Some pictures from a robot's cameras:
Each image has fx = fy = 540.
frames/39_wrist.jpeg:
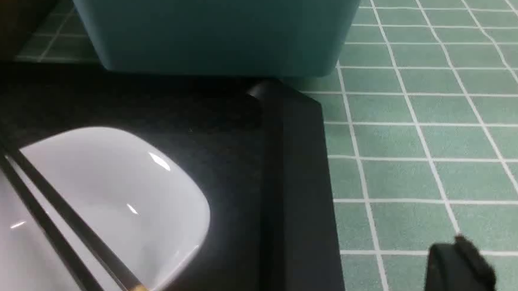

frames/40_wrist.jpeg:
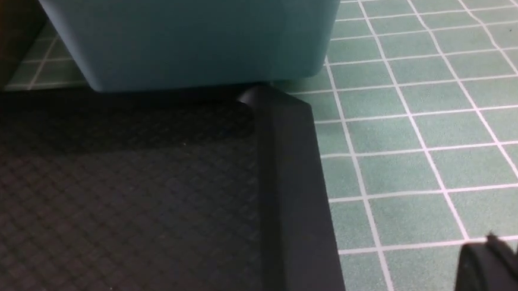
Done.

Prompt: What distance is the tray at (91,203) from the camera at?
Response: 0.33 meters.

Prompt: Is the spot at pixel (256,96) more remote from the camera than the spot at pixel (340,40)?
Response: No.

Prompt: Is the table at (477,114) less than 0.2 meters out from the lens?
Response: No.

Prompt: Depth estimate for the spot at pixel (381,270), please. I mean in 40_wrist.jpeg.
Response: 0.28 meters.

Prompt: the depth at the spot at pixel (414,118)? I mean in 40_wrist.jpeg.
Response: 0.38 meters.

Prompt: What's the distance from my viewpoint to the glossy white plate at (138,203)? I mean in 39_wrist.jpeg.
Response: 0.29 meters.

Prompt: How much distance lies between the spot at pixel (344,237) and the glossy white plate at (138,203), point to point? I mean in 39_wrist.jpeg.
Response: 0.11 meters.

